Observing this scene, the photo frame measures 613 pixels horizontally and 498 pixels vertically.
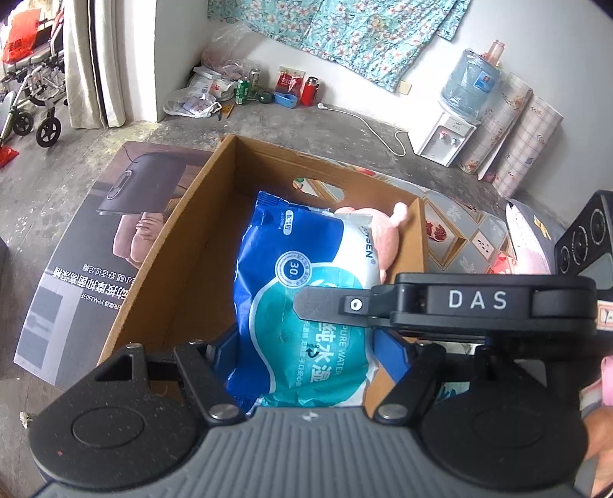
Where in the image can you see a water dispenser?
(455, 126)

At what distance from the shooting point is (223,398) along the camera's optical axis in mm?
65

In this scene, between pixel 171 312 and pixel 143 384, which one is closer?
pixel 143 384

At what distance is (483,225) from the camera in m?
0.585

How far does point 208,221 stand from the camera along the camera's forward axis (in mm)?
359

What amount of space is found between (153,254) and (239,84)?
1.536 metres

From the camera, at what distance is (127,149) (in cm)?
50.1

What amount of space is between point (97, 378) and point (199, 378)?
0.113 feet

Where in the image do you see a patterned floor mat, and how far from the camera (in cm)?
(455, 233), 54.1 cm

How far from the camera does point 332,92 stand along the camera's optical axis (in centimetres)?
162.3

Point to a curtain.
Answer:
(88, 57)

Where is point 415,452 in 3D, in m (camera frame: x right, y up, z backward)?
(0.021, -0.039, -0.046)

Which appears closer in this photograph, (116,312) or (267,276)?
(267,276)

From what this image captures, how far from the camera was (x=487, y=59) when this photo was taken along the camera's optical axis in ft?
3.234

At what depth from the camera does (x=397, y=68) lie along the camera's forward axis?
1.354 metres

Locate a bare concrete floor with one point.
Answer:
(54,185)

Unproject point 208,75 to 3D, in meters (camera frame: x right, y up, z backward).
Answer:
(-0.594, 1.093, -1.339)

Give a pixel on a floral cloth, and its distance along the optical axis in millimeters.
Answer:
(356, 34), 1253 millimeters

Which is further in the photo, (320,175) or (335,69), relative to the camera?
(335,69)

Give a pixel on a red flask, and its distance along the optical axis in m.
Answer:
(309, 91), 1.555 m

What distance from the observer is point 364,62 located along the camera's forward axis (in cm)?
140.3

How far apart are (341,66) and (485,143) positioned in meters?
1.021

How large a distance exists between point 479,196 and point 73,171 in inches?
88.22
